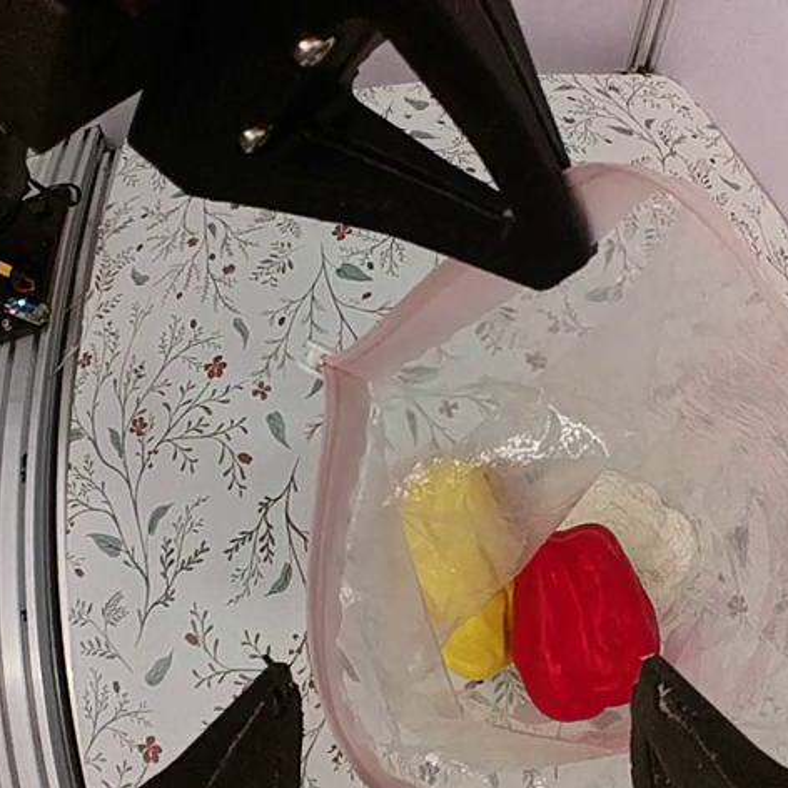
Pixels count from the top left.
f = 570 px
Taken left-right from the claw, the pepper @ (585, 633) is located 6cm right.
Along where the gripper points, the separation between its tips and the pepper @ (585, 633) is 11cm.
